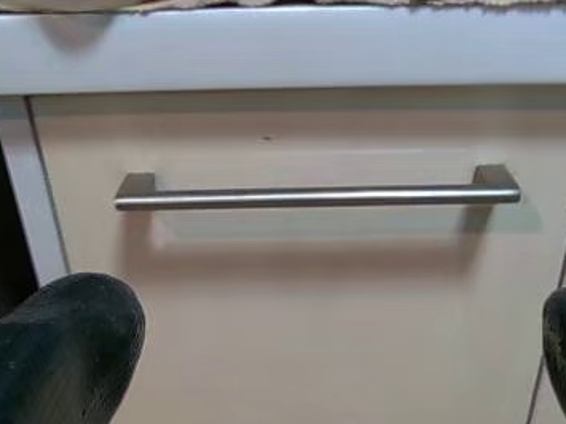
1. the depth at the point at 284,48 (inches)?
12
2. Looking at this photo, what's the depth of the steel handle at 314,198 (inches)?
13
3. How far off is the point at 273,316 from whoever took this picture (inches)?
15
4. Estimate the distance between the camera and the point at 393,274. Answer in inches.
15
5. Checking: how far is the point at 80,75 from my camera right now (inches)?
12
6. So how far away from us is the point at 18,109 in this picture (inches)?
13
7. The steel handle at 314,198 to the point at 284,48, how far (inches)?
3
